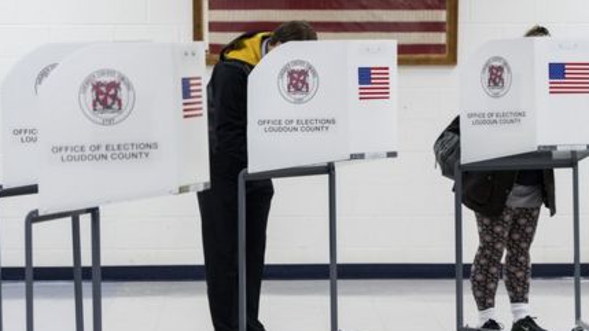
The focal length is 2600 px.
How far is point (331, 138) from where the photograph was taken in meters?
9.19

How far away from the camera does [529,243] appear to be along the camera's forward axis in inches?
416

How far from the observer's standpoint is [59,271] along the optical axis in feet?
46.5

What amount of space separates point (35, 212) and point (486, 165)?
305cm

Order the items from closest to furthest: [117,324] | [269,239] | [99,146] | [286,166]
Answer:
[99,146] → [286,166] → [117,324] → [269,239]

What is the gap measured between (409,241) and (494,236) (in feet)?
12.5

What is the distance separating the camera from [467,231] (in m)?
14.3

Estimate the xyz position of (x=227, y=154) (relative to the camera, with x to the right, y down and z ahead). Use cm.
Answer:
(-25, -4, 969)

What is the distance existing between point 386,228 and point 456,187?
4.14 m

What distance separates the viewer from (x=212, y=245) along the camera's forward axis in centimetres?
985

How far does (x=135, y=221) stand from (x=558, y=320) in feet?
10.7

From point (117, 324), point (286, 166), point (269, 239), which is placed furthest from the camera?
point (269, 239)

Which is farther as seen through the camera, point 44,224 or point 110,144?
point 44,224

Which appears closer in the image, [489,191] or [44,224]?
[489,191]

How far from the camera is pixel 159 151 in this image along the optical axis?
7.50 meters

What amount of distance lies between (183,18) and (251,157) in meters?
5.01

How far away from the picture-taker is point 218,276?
985cm

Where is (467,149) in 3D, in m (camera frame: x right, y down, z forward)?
(0.66, -0.06, 9.96)

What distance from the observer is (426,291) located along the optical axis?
13.5 meters

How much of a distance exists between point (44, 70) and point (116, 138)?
1.10m

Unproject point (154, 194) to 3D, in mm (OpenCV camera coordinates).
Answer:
(-402, 83, 7474)

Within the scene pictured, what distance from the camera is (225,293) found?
9854 mm

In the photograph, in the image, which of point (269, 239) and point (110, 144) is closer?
point (110, 144)
